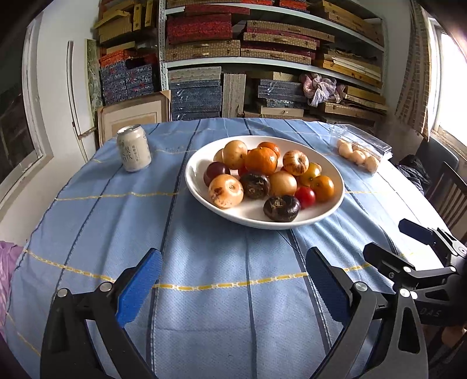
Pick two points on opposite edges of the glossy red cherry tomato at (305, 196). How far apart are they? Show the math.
Real size ≈ 2.9 cm
Edges: (300, 186), (310, 205)
Apparent size = √((310 - 300)² + (205 - 186)²) = 21 px
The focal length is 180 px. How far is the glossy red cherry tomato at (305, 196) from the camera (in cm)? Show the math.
Distance from the camera = focal length · real size / apparent size = 180 · 2.9 / 21 = 24.9 cm
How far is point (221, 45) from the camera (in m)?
0.900
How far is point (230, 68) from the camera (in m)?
1.125
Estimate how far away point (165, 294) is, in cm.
15.6
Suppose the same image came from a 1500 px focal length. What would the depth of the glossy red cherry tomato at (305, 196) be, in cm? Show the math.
Distance from the camera = focal length · real size / apparent size = 1500 · 2.9 / 21 = 207.1 cm
